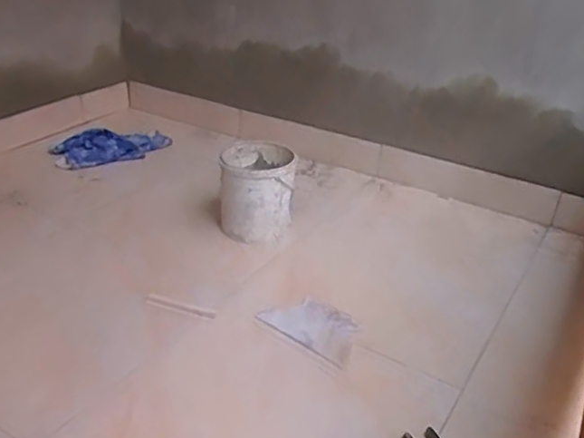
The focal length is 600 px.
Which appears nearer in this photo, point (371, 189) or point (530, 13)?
point (530, 13)

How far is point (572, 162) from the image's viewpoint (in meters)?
1.446

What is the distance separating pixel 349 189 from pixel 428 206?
0.732 feet

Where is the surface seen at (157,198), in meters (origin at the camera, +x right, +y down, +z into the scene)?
(-0.366, -0.055, 1.628)

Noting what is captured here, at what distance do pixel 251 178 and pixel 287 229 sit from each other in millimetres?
172

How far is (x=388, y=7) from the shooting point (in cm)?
155.1

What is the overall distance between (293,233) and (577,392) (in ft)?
2.274

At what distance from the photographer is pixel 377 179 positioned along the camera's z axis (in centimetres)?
168.9

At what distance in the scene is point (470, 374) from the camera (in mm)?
1059

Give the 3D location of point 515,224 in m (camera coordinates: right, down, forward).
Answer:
(0.579, 0.016, 1.545)

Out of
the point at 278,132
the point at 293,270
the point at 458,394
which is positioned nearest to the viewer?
the point at 458,394

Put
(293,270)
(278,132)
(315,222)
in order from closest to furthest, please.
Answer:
(293,270), (315,222), (278,132)

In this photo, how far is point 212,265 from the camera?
4.268 ft

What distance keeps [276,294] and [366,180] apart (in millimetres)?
592

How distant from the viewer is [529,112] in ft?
4.821

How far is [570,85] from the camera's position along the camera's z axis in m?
1.401

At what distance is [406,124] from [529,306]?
61.5 centimetres

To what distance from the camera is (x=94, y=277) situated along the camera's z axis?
4.827 feet

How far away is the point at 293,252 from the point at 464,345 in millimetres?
414

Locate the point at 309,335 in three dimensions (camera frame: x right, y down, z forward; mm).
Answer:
(32, 219, 1105)

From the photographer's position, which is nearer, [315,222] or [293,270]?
[293,270]

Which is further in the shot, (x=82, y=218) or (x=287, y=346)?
(x=82, y=218)

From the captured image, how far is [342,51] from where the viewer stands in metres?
1.676
